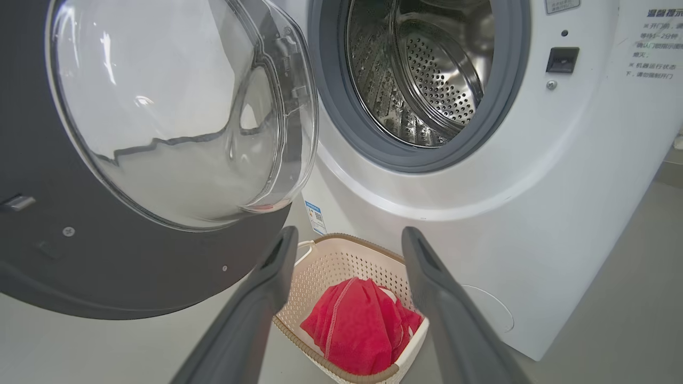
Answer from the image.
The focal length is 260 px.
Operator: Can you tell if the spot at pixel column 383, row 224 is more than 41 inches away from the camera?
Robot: No
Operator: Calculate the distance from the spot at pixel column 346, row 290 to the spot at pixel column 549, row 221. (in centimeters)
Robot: 28.9 centimeters
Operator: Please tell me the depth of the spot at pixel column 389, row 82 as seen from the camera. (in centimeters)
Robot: 64.5 centimeters
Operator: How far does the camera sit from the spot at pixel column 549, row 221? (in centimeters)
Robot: 27.5 centimeters
